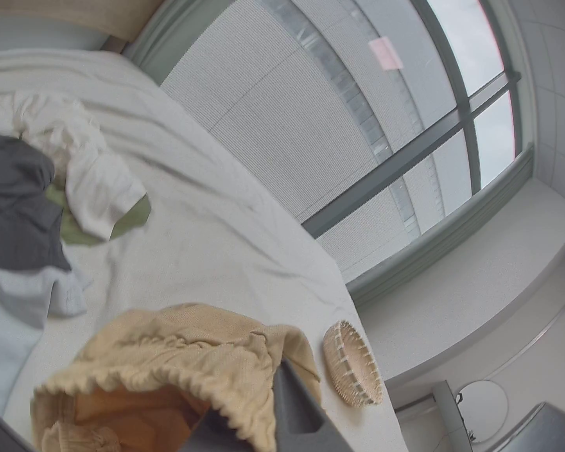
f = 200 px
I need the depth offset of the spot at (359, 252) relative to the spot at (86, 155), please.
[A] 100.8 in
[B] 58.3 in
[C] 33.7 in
B
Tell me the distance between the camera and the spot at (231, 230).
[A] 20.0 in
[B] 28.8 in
A
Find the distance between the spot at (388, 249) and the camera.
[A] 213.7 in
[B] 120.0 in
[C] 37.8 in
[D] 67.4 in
D
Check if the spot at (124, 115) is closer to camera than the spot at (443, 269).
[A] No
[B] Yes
B
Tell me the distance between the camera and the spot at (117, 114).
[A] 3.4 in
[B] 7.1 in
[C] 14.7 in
C
